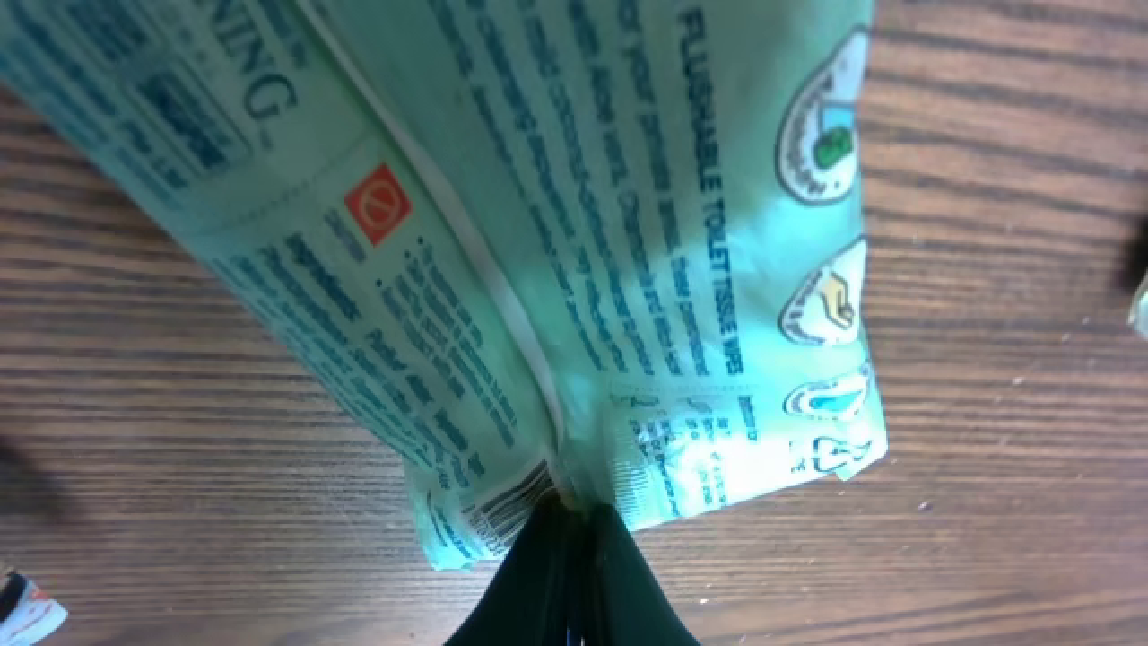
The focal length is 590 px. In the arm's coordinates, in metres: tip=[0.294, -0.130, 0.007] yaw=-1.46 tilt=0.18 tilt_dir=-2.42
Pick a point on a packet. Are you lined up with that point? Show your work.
Packet: pixel (515, 196)
Where the gripper would land: (563, 457)
Offset right in the picture ≈ -0.006 m
Offset up in the picture ≈ 0.054 m
Picture right, in the arm's axes = (cos(yaw), sin(yaw)) = (cos(-1.46), sin(-1.46)) = (0.111, -0.994)
Picture up, in the arm's axes = (-sin(yaw), cos(yaw)) = (0.994, 0.111)
Move = offset right × picture right + offset up × picture up = -0.006 × (0.111, -0.994) + 0.054 × (0.994, 0.111) = (0.053, 0.012) m
Target = tip + move = (0.294, -0.130) + (0.053, 0.012) = (0.347, -0.118) m
Distance to move = √(0.053² + 0.012²) = 0.054 m
Lined up (within 0.02 m)? 0.054 ≥ 0.02, so no
